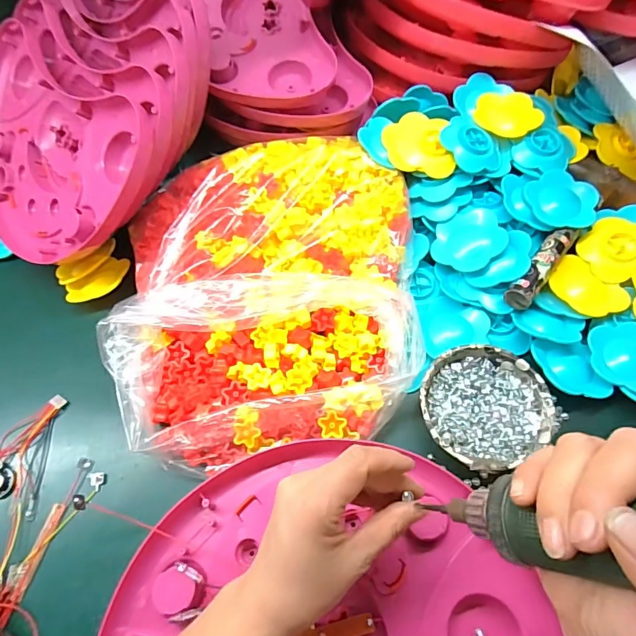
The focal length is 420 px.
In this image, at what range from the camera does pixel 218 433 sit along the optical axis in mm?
404

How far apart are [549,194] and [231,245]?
0.371 m

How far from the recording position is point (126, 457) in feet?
1.400

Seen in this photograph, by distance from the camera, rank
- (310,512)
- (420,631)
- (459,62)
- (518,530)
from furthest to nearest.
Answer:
(459,62) → (420,631) → (310,512) → (518,530)

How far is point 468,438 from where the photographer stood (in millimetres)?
388

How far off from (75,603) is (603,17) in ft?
2.901

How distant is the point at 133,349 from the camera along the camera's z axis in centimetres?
42.2

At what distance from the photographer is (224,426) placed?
0.405 meters

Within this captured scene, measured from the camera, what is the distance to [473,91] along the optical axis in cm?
53.8

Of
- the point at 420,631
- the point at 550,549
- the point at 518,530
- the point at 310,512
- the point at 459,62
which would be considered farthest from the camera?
the point at 459,62

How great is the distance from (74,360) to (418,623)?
43.1 cm

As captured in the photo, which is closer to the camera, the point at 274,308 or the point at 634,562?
the point at 634,562

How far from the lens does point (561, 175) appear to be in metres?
0.498

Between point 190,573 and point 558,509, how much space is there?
0.915ft

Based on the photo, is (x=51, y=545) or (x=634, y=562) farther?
(x=51, y=545)

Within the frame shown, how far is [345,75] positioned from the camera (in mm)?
549

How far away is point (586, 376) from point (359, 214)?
0.295m

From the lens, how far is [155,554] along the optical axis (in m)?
0.346

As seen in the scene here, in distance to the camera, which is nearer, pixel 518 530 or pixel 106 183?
pixel 518 530

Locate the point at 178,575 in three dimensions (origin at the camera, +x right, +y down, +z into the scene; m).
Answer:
(-0.108, 0.200, 0.330)

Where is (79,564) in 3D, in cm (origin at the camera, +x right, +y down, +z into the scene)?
(-21.6, 22.3, 38.4)

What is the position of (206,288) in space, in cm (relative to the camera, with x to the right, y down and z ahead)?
(-10.8, -2.9, 41.3)

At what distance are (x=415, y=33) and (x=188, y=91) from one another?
13.88 inches
